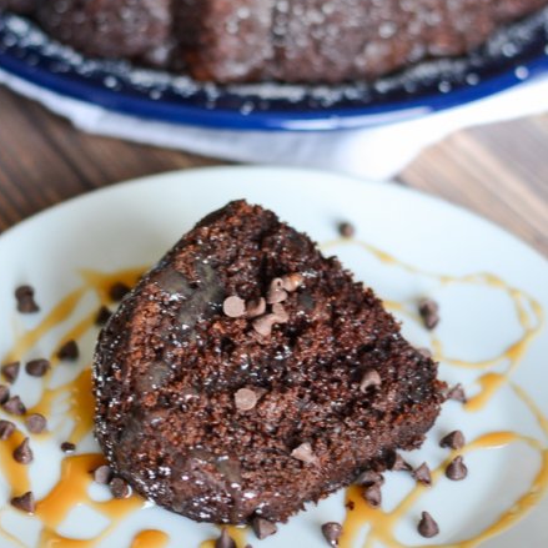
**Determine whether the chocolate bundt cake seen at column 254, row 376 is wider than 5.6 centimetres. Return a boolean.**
true

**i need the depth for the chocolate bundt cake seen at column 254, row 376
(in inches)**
18.5

